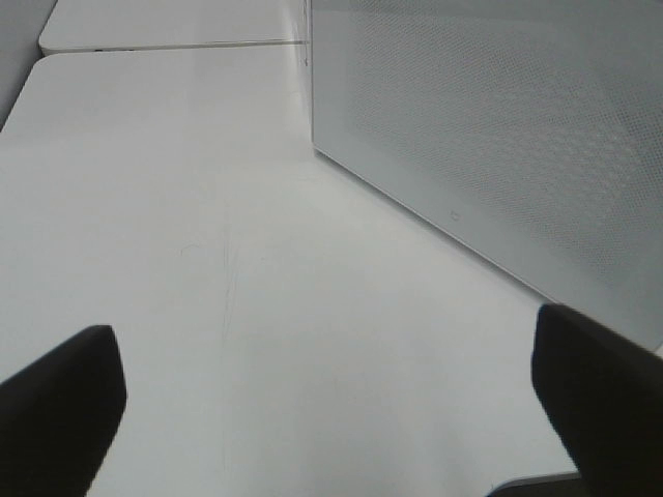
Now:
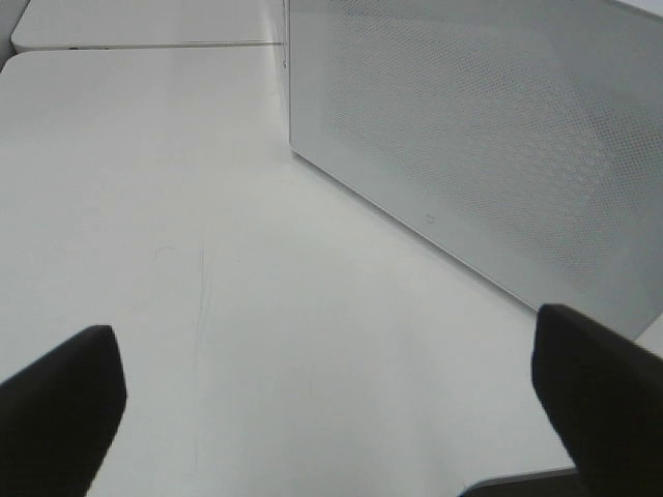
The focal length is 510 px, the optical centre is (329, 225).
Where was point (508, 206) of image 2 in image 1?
[534, 203]
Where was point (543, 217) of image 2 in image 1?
[571, 214]
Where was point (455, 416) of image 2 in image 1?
[481, 415]
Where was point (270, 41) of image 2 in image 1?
[292, 40]
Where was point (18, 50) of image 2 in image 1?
[45, 52]
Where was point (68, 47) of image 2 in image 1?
[94, 49]
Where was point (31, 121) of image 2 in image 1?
[59, 123]
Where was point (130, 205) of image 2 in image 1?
[155, 205]
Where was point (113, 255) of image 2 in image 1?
[140, 254]
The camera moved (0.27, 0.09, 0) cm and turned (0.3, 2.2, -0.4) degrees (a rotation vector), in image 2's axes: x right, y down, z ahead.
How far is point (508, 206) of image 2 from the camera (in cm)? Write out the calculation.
Match in image 1: (534, 203)
Lens distortion: small
Without the rotation = (534, 203) rotated by (-0.3, -2.2, 0.4) degrees = (512, 207)
Disparity in x = 512 - 508 = 4 px, too small to triangulate
Estimated depth ~ 38.2 cm
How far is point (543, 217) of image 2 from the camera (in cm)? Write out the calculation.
Match in image 1: (571, 214)
Lens distortion: small
Without the rotation = (571, 214) rotated by (-0.3, -2.2, 0.4) degrees = (547, 218)
Disparity in x = 547 - 543 = 4 px, too small to triangulate
Estimated depth ~ 36.6 cm
